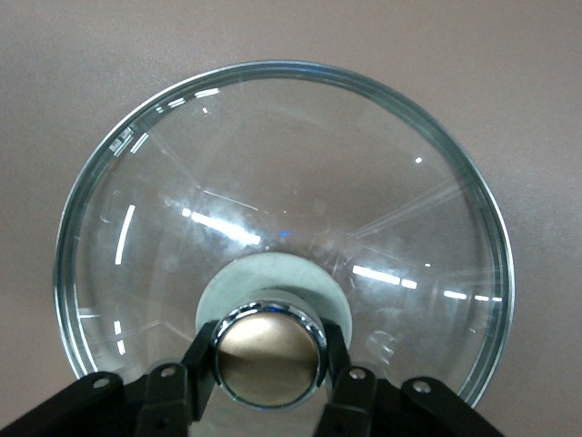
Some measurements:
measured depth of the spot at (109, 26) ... 17.4 cm
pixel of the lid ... (273, 164)
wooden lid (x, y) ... not in the image
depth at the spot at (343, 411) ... 9.0 cm
